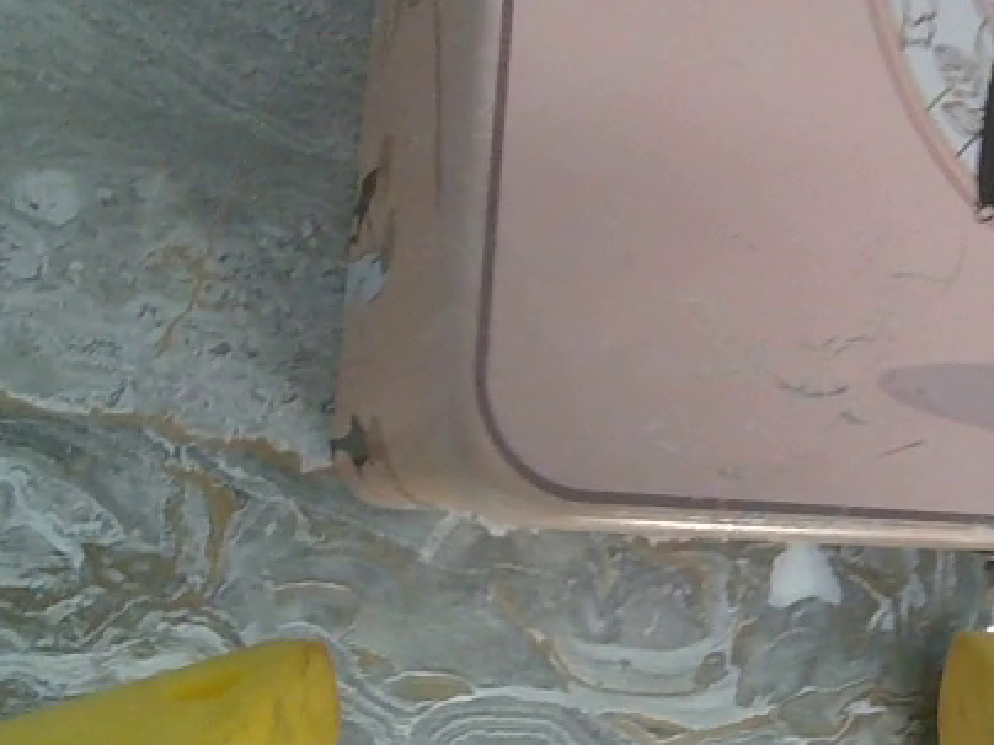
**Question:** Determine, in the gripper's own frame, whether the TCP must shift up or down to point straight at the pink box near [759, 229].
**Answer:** up

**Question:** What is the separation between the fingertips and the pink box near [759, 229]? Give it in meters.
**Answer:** 0.067 m

